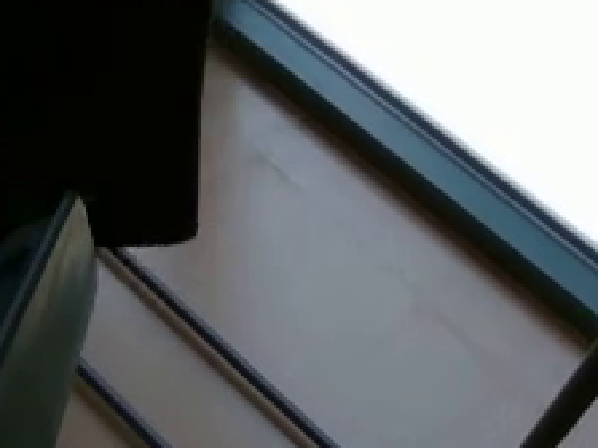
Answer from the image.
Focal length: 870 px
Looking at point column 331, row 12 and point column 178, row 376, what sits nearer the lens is point column 178, row 376.
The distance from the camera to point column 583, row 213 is 138cm.
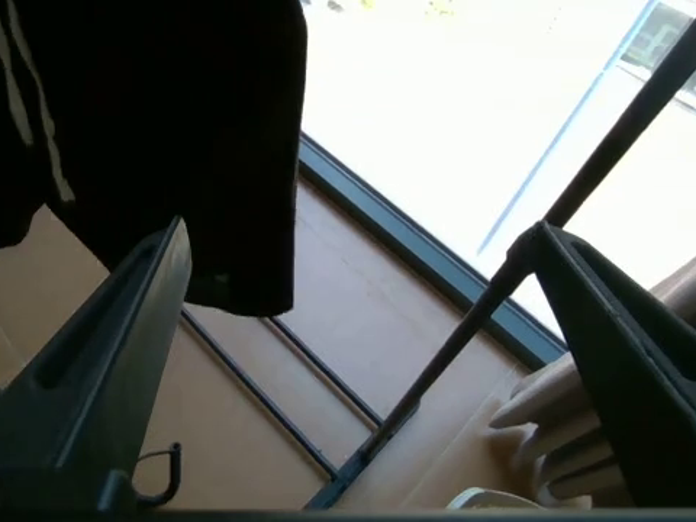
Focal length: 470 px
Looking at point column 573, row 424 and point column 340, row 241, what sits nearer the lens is point column 573, row 424.
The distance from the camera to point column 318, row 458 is 103cm.
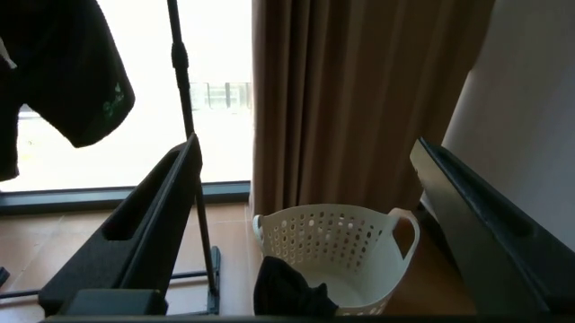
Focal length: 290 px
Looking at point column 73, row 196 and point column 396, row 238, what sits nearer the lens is point column 396, row 238.
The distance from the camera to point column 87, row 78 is 64cm.
